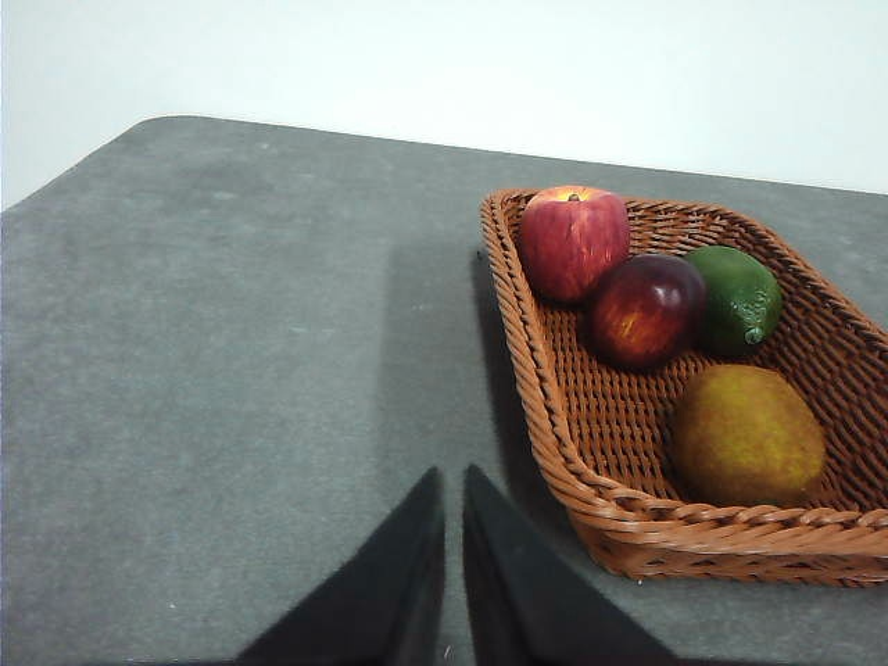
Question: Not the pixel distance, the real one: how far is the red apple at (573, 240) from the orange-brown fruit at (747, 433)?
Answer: It's about 6.2 inches.

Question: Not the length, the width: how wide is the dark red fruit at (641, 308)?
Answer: I'd put it at 2.3 inches.

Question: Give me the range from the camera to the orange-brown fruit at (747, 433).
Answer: Around 9.9 inches.

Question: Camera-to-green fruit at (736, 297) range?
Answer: About 13.8 inches from the camera.

